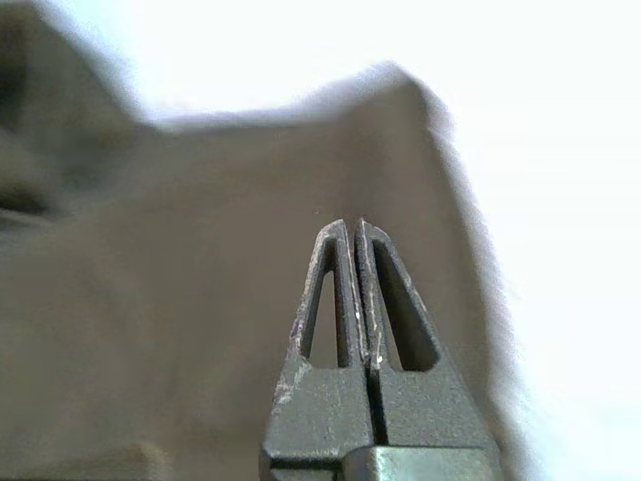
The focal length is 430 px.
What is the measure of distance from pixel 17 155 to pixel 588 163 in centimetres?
42.8

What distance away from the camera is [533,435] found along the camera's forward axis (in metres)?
0.30

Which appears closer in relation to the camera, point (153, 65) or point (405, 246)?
point (405, 246)

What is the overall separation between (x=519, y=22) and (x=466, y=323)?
263 millimetres

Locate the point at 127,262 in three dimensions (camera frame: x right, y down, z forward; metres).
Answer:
(-0.125, 0.014, 0.272)

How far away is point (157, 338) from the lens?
0.28m

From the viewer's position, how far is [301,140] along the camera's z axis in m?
0.29

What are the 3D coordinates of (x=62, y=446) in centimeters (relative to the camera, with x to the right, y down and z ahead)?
(-17.3, 13.8, 28.0)

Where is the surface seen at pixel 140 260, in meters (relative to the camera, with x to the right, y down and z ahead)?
(-0.117, 0.013, 0.275)

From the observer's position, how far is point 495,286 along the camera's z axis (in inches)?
12.79

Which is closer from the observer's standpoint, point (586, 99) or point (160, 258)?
point (160, 258)

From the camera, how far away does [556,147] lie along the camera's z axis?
0.34 meters

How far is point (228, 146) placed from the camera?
30.2cm

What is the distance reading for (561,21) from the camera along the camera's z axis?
1.178ft

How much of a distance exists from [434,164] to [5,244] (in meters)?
0.28

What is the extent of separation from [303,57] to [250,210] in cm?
15.8

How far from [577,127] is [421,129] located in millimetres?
149

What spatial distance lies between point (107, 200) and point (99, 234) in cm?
2.3

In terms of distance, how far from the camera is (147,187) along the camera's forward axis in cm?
27.6

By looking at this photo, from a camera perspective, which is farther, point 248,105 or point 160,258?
point 248,105

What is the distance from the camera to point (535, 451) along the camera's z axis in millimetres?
300
